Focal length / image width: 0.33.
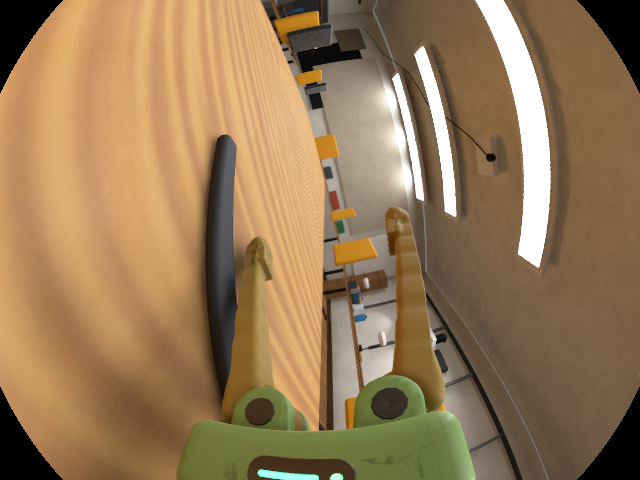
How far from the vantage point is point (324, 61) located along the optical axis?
4.145 meters

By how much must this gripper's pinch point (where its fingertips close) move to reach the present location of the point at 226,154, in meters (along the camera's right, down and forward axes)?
(-0.079, -0.063, -0.027)

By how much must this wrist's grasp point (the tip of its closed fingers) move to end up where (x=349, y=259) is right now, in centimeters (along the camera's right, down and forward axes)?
(26.1, 18.0, 172.2)

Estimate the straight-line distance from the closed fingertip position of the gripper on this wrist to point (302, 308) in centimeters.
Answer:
20.1

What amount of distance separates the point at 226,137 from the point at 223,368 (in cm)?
16.9

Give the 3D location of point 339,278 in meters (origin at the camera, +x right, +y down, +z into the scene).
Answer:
(0.597, 1.179, 6.401)

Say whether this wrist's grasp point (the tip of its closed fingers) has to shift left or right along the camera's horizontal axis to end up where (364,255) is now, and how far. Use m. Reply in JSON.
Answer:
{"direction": "right", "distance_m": 0.398}

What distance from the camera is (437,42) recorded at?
2.249 m

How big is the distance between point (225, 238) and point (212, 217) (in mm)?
16

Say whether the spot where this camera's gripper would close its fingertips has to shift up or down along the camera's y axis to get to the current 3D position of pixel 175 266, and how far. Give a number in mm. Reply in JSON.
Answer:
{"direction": "down", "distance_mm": 18}

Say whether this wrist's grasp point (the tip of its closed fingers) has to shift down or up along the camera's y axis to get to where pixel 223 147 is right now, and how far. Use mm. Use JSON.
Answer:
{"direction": "up", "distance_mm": 70}

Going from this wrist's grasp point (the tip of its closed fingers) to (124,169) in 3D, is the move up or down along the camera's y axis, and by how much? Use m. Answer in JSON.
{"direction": "up", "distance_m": 0.028}

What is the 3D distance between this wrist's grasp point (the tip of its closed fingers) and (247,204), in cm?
9.2

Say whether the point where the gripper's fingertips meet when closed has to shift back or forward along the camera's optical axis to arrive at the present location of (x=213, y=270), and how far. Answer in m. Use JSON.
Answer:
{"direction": "back", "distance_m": 0.060}

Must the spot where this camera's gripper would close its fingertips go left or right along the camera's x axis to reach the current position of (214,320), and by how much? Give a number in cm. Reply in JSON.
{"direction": "left", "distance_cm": 6.5}

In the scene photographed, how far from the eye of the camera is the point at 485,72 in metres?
1.675

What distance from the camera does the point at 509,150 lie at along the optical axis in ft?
6.329

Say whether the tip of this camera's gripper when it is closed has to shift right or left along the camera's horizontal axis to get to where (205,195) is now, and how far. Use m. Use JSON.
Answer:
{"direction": "left", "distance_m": 0.087}

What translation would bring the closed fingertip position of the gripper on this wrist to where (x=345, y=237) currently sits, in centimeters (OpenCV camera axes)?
(72.0, -6.7, 583.0)
